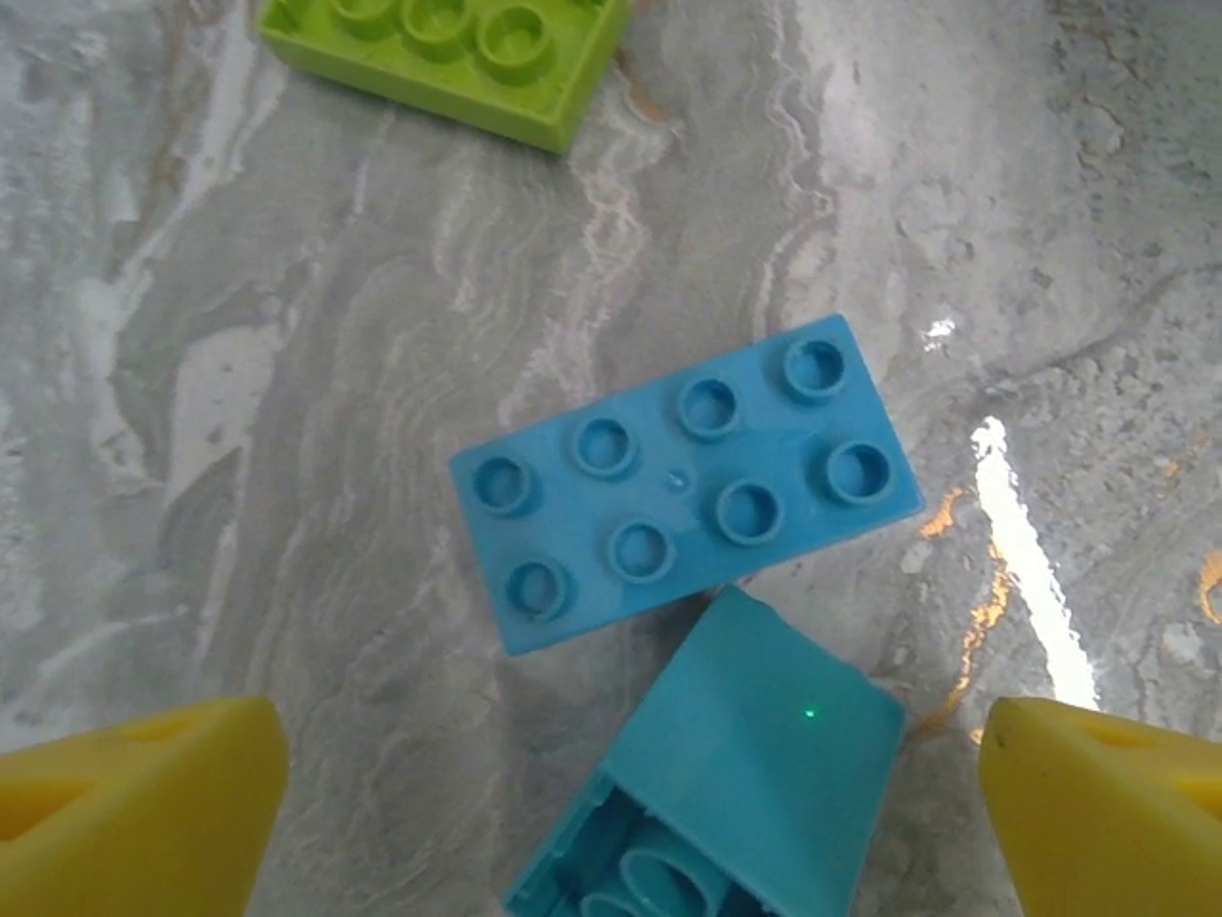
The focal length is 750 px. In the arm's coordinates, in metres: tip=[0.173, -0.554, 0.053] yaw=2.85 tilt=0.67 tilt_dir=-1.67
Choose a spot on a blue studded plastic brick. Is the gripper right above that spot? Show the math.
Blue studded plastic brick: pixel (757, 457)
Where the gripper would land: (630, 741)
Offset right in the image ≈ 0.017 m
Offset up in the image ≈ 0.037 m
Image right, in the arm's axes = (cos(yaw), sin(yaw)) = (cos(2.85), sin(2.85)) = (-0.958, 0.287)
Image up, in the arm's axes = (-sin(yaw), cos(yaw)) = (-0.287, -0.958)
Move = offset right × image right + offset up × image up = 0.017 × (-0.958, 0.287) + 0.037 × (-0.287, -0.958) = (-0.027, -0.031) m
Target = tip + move = (0.173, -0.554) + (-0.027, -0.031) = (0.146, -0.585) m
Length of the move = √((-0.027)² + (-0.031)²) = 0.041 m
Lined up (within 0.02 m)? 0.041 ≥ 0.02, so no
